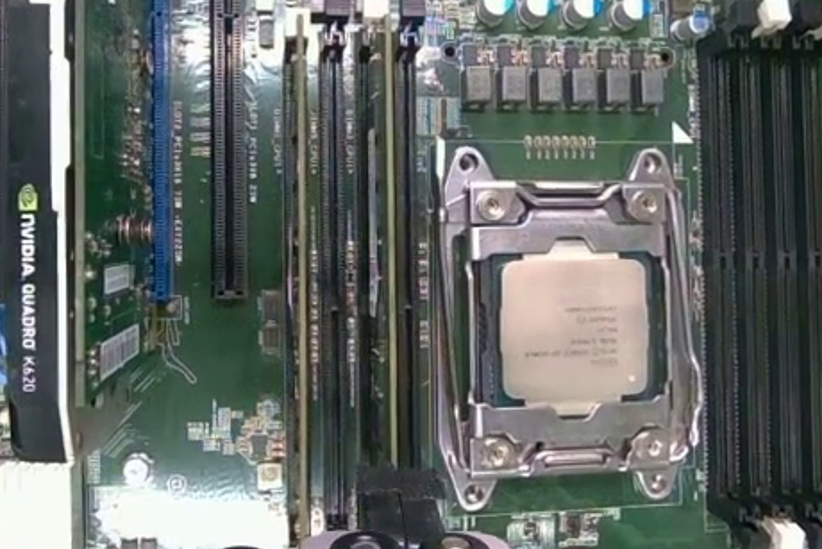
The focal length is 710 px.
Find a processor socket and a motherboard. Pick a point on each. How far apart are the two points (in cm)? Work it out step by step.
Processor socket: pixel (569, 322), depth ~ 19.8 cm
Motherboard: pixel (229, 431), depth ~ 19.5 cm
Offset in the image plane ~ 9.9 cm
Depth offset = 19.8 - 19.5 = 0.3 cm
Straight-line distance = sqrt(offset in the image plane**2 + depth offset**2) = sqrt(9.9**2 + 0.3**2) = 9.9 cm
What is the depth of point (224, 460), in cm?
19.4
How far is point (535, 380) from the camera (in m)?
0.197
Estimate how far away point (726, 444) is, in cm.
20.6
